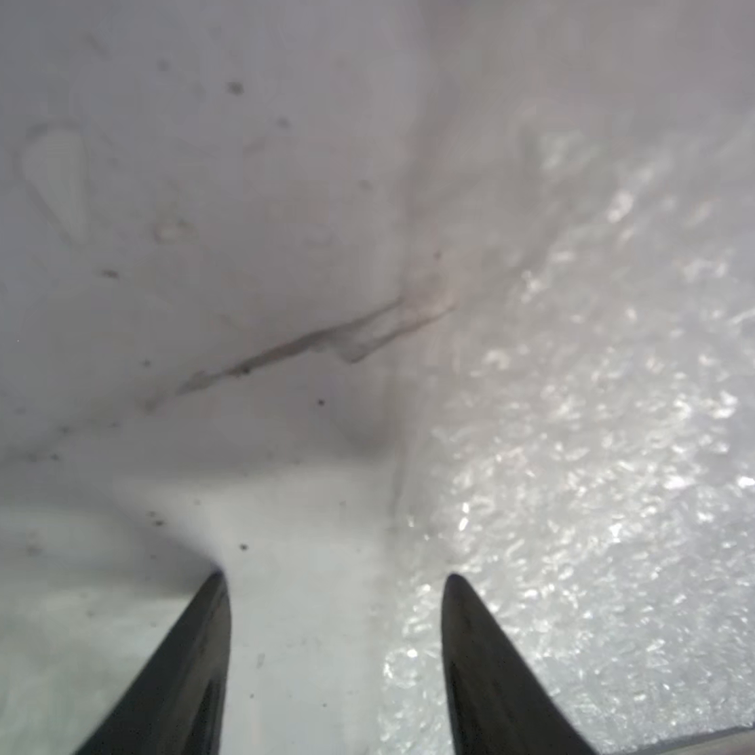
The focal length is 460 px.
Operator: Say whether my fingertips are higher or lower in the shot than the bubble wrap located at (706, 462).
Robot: Lower
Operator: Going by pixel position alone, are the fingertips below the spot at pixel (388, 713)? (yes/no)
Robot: No
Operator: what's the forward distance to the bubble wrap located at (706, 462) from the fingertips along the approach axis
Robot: 0.017 m
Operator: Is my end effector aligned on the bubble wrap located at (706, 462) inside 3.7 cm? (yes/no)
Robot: No
